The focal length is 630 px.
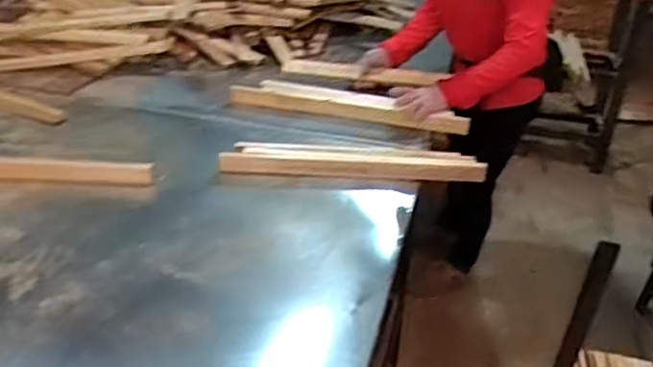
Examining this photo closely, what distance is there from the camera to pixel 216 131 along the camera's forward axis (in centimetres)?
143.0

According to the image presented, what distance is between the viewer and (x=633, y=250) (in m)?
1.983

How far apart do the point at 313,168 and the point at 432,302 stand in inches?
35.66

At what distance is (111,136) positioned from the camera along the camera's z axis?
146.5cm

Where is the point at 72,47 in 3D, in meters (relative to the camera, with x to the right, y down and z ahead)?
(-0.696, -0.373, 1.731)

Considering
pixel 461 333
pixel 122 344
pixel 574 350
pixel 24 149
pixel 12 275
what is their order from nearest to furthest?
pixel 122 344 < pixel 12 275 < pixel 574 350 < pixel 24 149 < pixel 461 333

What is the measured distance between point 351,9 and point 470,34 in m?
0.732

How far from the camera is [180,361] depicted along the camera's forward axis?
0.911 m

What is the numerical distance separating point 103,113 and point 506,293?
1.502 meters

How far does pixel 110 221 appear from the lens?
116.4 cm

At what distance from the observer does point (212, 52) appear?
1821 millimetres

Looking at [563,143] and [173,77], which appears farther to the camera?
[563,143]

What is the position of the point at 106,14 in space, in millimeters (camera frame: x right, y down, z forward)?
(-634, -485, 1816)

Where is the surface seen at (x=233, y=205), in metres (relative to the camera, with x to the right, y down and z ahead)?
(-0.186, 0.043, 1.269)

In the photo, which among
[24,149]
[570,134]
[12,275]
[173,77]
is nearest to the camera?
[12,275]

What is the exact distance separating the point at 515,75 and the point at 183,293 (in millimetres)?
935

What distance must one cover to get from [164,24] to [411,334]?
1233 mm

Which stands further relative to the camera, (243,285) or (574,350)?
(574,350)

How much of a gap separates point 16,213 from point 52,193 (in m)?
0.080

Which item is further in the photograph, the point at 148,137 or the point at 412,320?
the point at 412,320

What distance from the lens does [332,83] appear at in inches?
66.72

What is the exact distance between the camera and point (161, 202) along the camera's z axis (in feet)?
4.044

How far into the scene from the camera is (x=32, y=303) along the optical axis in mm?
983
